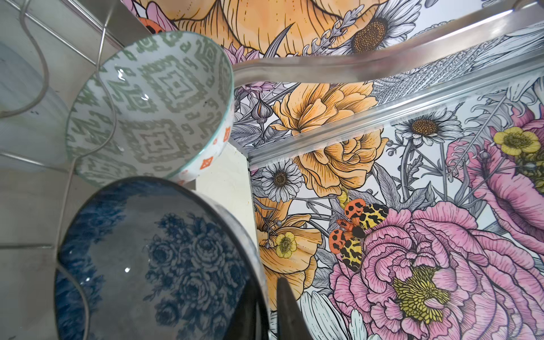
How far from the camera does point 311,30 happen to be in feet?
0.904

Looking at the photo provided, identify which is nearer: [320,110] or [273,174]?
[320,110]

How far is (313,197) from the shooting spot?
1.638 ft

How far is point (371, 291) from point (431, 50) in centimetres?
42.7

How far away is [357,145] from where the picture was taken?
490mm

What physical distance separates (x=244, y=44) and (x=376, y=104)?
0.352 m

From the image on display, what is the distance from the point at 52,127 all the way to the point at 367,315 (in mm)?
545

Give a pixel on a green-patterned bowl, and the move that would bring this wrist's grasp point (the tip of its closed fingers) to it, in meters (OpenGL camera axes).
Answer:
(152, 106), offset (-0.099, 0.111, -0.074)

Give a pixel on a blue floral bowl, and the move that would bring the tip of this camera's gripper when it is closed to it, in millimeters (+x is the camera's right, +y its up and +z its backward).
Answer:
[152, 258], offset (-74, 2, -31)

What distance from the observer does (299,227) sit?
49.4 centimetres

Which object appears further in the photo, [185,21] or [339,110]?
[339,110]

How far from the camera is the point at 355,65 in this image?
0.147m

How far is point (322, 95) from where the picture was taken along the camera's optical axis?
1.316 feet

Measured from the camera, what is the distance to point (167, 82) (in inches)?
6.42

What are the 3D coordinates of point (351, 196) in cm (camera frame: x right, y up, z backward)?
(20.8, -3.9, -46.7)

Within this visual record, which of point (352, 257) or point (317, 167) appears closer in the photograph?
point (352, 257)

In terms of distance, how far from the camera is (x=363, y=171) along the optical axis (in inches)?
18.54

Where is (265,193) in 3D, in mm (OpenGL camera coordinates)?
(-4, -36, -552)

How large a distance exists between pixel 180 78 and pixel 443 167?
527 millimetres
